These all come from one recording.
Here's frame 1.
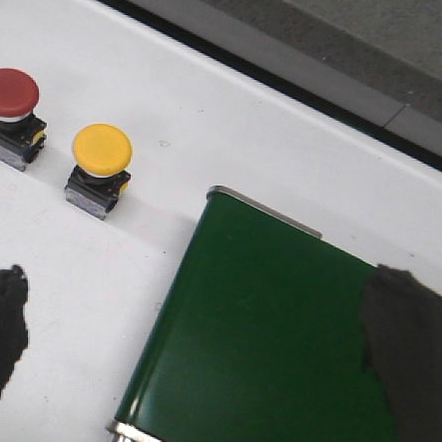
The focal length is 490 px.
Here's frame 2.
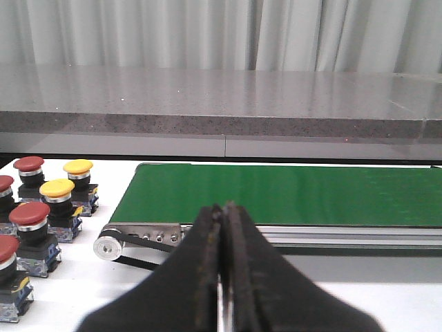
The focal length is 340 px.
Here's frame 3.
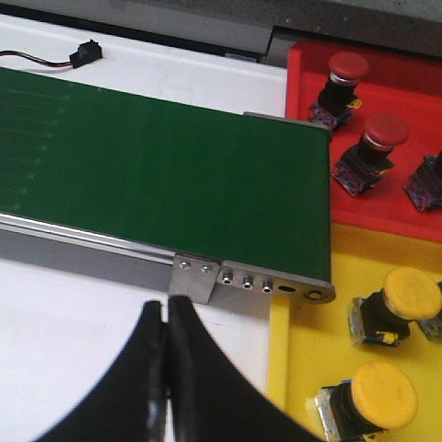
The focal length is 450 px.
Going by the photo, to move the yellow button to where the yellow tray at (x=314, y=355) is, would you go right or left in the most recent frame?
left
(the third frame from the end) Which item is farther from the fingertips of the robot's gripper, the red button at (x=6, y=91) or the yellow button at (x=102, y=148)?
red button
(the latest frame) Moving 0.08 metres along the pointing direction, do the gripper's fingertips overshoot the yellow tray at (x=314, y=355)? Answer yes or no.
no
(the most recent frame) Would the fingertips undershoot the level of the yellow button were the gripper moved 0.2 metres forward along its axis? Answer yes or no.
no
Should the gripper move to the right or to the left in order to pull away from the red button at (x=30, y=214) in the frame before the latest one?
right
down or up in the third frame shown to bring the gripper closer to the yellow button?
down
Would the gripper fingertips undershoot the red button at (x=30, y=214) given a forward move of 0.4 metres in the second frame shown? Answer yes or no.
no
